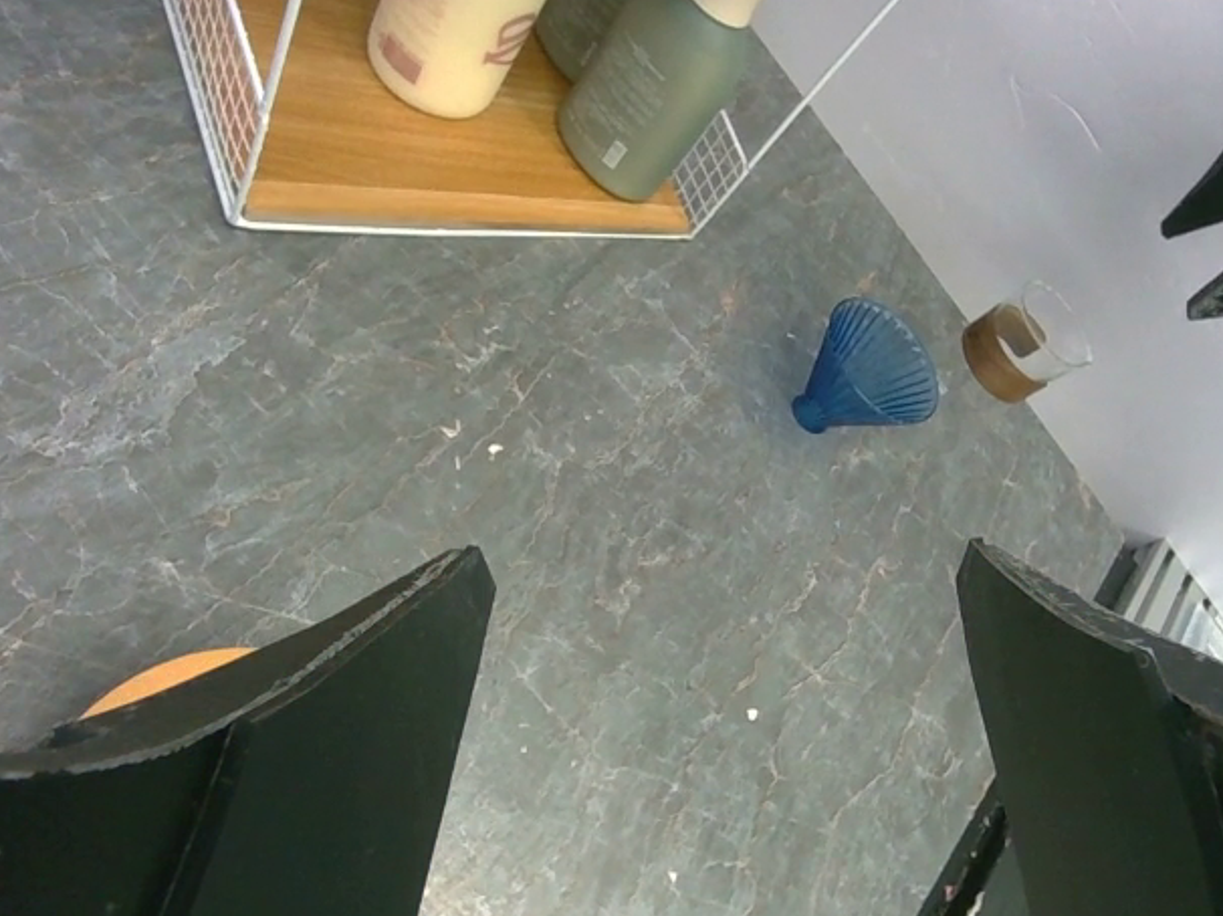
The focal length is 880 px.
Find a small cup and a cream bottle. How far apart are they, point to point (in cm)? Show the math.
Small cup: pixel (1024, 341), depth ≈ 64.3 cm
Cream bottle: pixel (453, 15), depth ≈ 46.7 cm
Gap across the image ≈ 39.7 cm
Depth gap = 64.3 - 46.7 = 17.6 cm
Total distance = √(gap across the image² + depth gap²) = √(39.7² + 17.6²) = 43.4 cm
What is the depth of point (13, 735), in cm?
30.4
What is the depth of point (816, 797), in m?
0.49
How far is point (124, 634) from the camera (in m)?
0.34
